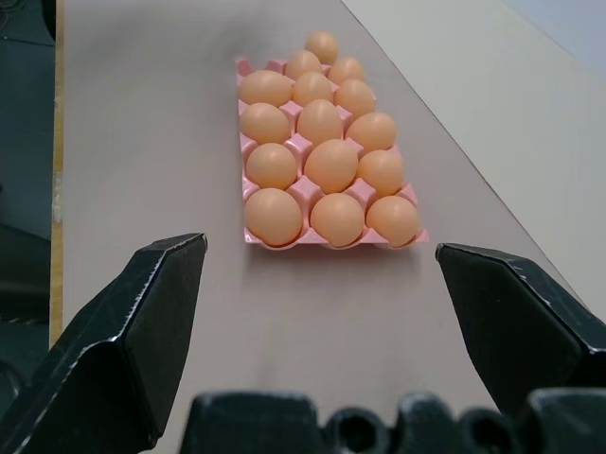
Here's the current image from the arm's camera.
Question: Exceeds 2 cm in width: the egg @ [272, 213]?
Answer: Yes

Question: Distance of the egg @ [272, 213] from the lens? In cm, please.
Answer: Maybe 25.3 cm.

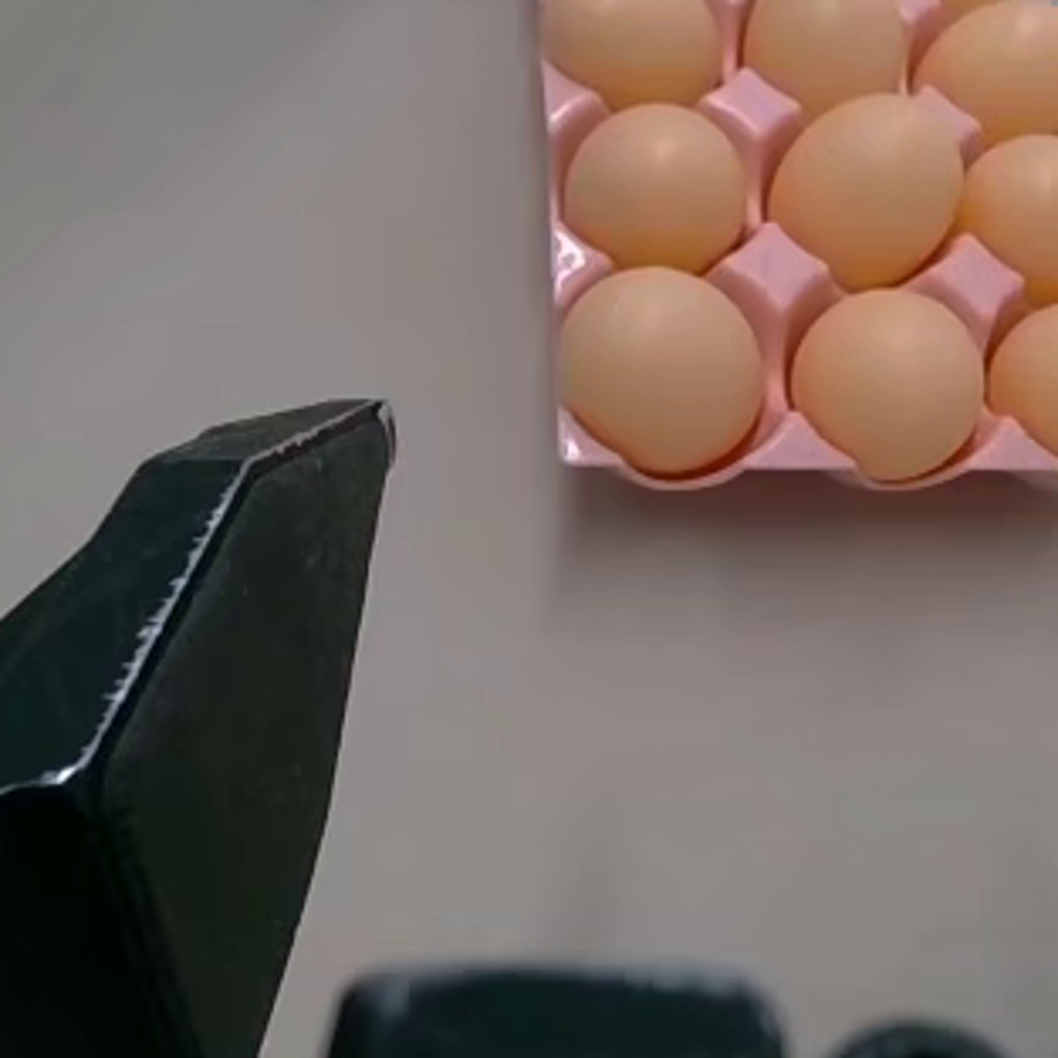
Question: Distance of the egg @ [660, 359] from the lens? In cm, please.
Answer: Maybe 25.4 cm.

